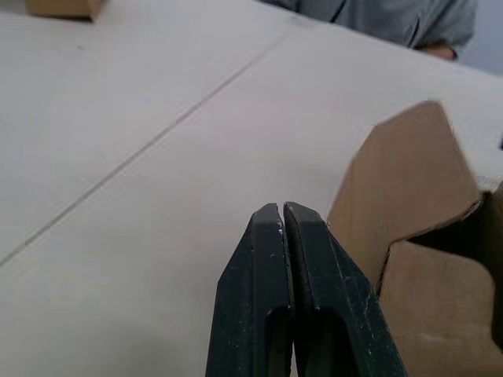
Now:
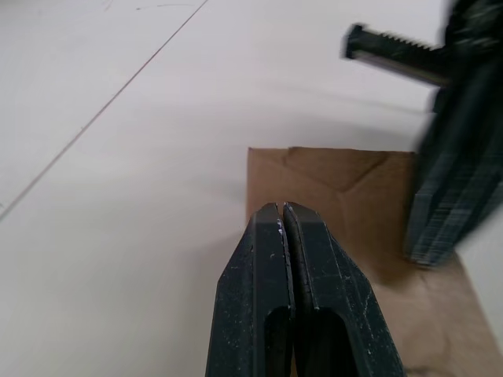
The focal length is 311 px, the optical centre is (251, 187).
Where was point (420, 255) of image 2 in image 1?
moved
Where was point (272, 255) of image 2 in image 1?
on the gripper
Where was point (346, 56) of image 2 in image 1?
moved
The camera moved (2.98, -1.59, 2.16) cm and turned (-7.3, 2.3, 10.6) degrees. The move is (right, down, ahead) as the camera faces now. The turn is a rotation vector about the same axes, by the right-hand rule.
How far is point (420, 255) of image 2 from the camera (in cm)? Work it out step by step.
In image 1: it moved, so can't triangulate
Depth by eye ~ 9.2 cm
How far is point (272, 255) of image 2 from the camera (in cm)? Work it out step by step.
In image 1: it moves with the camera, so can't triangulate
Depth by eye ~ 6.7 cm
